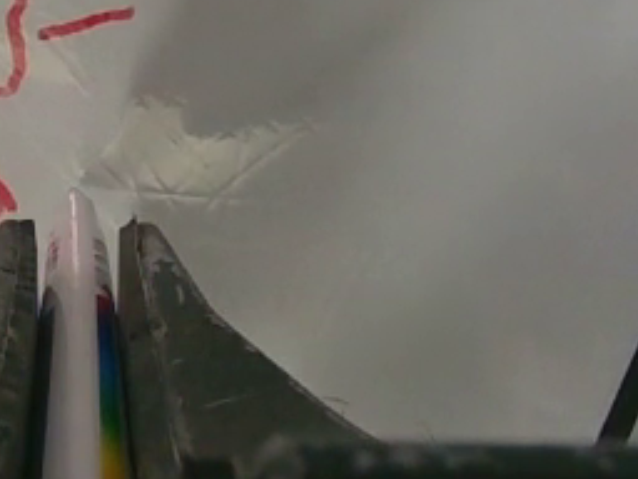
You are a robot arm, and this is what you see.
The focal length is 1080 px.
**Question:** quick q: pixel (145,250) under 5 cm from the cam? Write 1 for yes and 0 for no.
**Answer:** 0

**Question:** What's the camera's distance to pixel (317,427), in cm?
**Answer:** 8.3 cm

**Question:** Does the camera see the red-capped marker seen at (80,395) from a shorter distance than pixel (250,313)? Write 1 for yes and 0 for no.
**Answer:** 1

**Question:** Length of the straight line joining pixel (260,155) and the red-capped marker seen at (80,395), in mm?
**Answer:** 116 mm

